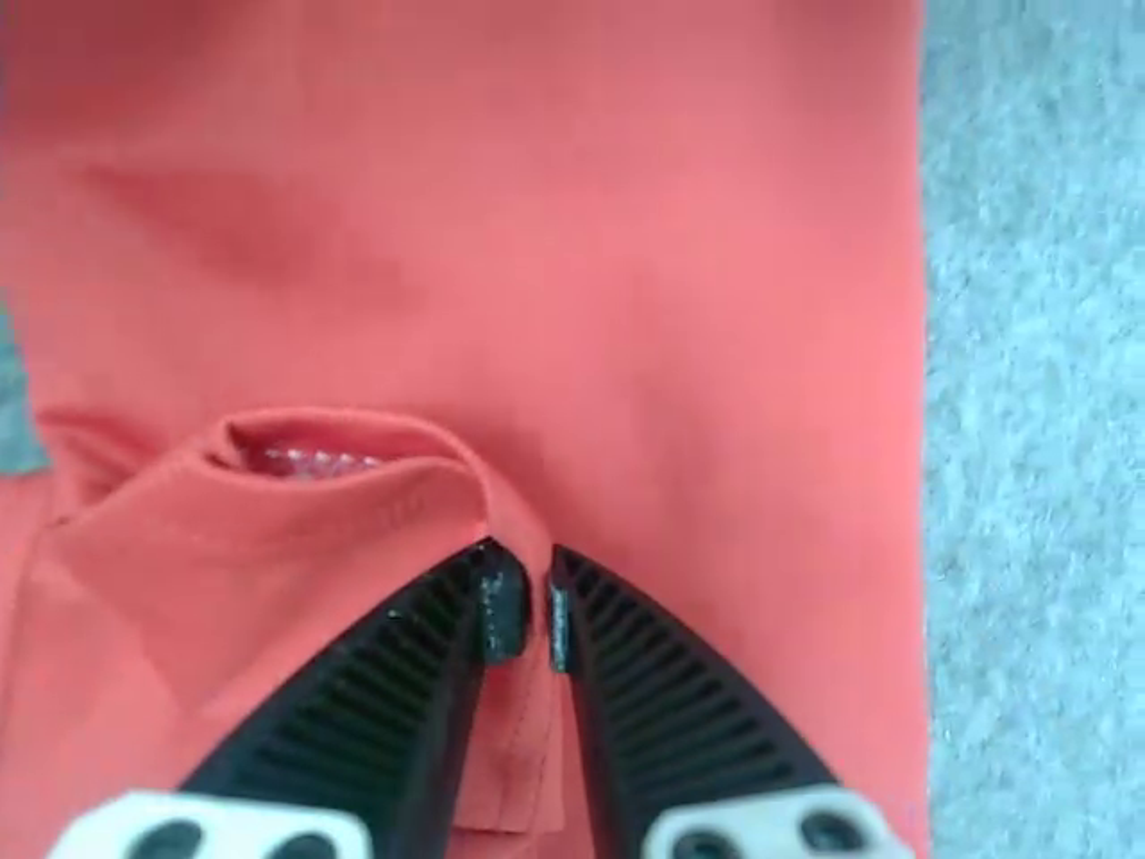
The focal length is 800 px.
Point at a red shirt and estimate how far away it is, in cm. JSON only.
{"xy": [537, 215], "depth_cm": 13.9}
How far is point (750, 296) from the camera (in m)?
0.155
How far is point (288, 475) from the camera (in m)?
0.130
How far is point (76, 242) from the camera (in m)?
0.119
